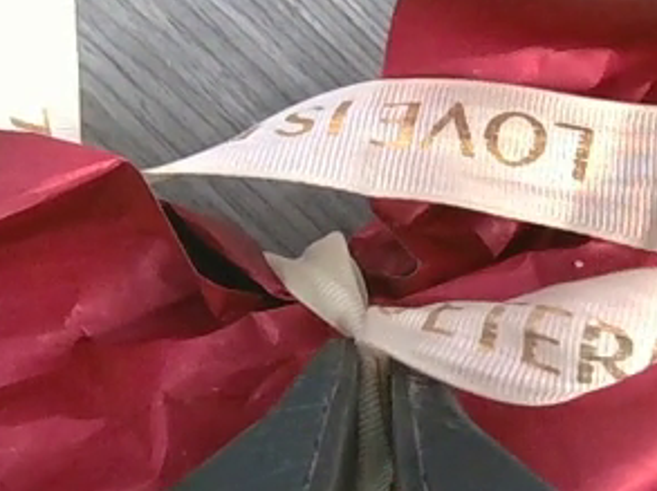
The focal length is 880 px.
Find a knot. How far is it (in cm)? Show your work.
Location: (328, 279)
Edges: (300, 300), (360, 270)
Apparent span = √((360 - 300)² + (300 - 270)²) = 67 px
Real span ≈ 1.1 cm
Depth = focal length × real span / apparent span = 880 × 1.1 / 67 = 14.4 cm
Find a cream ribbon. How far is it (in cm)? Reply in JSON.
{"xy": [572, 175], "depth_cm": 12.7}
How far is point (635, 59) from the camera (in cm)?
13.2
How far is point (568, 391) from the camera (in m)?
0.116
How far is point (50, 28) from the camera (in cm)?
17.1
